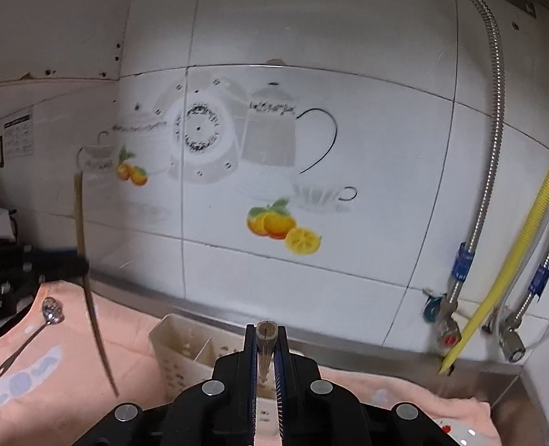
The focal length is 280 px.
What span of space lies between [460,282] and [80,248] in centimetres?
39.6

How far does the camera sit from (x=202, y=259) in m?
0.41

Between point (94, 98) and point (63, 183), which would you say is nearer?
point (94, 98)

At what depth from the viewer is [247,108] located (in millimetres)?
322

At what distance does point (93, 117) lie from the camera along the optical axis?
0.37 metres

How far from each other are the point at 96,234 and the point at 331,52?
0.48 metres

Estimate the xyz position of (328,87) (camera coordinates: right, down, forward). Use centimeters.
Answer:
(6.2, -15.8, 29.4)

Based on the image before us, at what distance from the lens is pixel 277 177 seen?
0.34 m

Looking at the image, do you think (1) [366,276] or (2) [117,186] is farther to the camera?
(2) [117,186]

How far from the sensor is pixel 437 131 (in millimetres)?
277

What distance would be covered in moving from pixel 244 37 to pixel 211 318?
0.40 metres

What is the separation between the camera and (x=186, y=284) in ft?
1.41

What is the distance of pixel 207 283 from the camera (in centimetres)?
41.9

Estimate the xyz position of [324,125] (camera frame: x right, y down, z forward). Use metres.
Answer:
(0.059, -0.115, 0.309)

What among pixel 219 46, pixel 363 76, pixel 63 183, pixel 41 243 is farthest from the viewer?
pixel 41 243

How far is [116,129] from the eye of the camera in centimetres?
36.8

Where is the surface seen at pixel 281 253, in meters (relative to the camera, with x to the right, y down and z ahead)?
(0.009, 0.040, 0.374)

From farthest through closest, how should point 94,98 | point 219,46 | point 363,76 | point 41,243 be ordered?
point 41,243, point 94,98, point 219,46, point 363,76

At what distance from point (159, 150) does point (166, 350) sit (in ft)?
0.89

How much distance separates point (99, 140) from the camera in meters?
0.38

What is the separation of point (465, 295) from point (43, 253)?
48.0cm

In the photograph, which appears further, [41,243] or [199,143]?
[41,243]

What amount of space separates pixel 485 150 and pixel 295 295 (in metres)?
0.33
